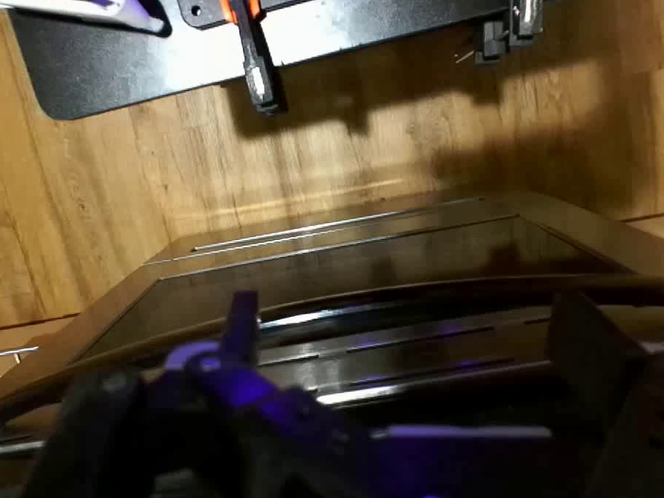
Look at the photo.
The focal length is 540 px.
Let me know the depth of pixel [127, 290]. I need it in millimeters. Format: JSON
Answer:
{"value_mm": 820}
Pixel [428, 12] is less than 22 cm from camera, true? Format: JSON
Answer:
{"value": false}
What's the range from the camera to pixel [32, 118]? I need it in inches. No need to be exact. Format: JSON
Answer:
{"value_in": 47}
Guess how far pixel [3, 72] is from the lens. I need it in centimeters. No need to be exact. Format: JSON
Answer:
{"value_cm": 116}
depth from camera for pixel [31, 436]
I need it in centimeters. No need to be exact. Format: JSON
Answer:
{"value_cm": 42}
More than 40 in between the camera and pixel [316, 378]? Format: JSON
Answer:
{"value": false}
